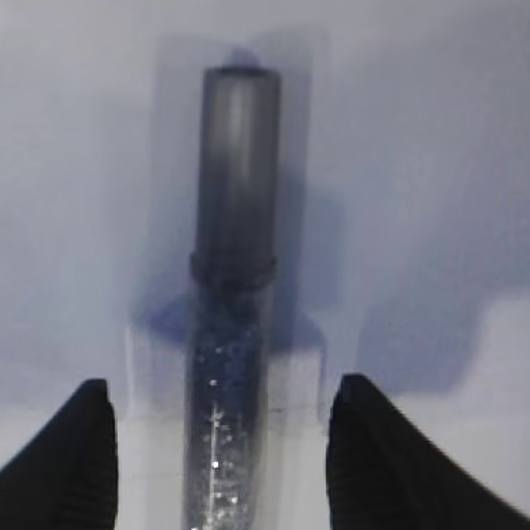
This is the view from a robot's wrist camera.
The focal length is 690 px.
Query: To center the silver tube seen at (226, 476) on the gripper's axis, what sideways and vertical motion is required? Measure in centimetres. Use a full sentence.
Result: Aligning the claw with the silver tube seen at (226, 476) in the gripper frame takes 0.1 cm to the right and 1.3 cm down.
